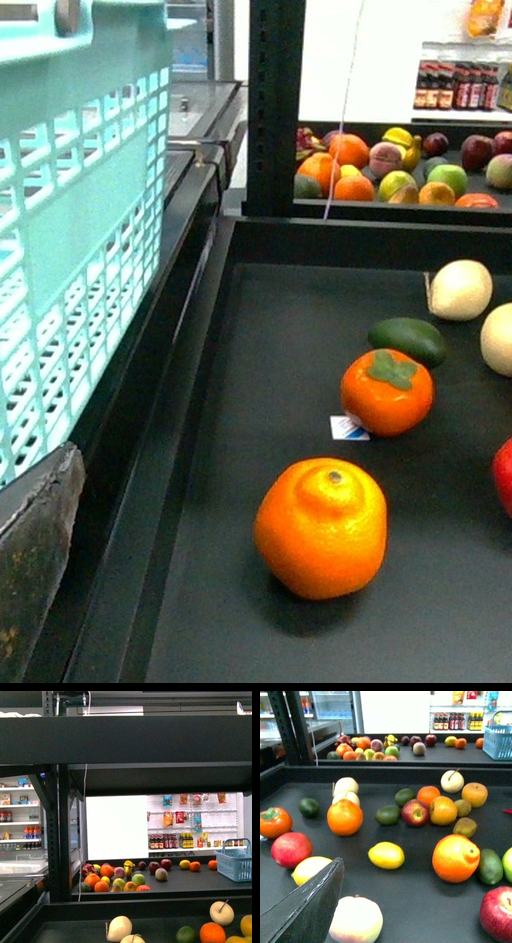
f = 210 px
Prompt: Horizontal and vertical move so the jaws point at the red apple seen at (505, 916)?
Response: Right by 132 mm, down by 208 mm.

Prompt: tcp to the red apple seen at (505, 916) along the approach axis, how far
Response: About 118 mm.

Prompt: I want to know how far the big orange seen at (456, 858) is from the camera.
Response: About 414 mm.

